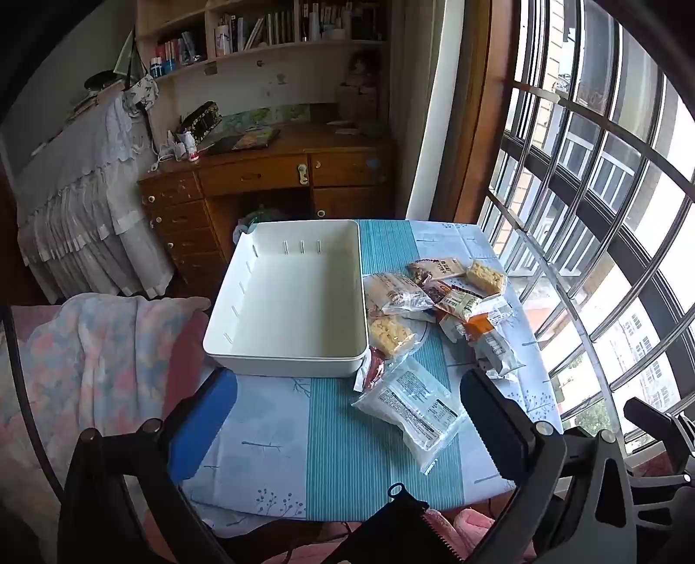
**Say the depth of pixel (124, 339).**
Looks like 55.5 cm.

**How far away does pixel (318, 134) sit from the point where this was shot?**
Depth: 103.4 cm.

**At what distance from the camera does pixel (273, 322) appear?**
Maybe 48.3 cm.

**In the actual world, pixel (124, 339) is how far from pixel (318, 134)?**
Straight line: 108.9 cm.

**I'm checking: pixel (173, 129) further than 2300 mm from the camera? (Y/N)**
N

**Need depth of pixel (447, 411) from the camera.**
Depth: 35.3 cm.

